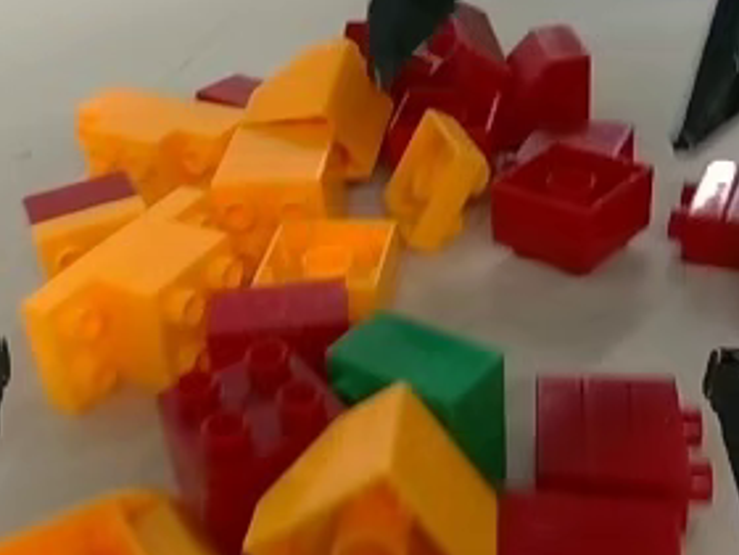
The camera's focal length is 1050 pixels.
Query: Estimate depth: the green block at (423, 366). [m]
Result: 0.200 m.
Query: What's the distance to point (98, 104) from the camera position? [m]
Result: 0.351 m.
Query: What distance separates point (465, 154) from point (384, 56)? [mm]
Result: 34 mm.
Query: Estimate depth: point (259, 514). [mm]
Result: 169 mm.
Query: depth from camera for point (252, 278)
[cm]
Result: 27.3 cm.
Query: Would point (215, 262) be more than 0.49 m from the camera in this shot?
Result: No.
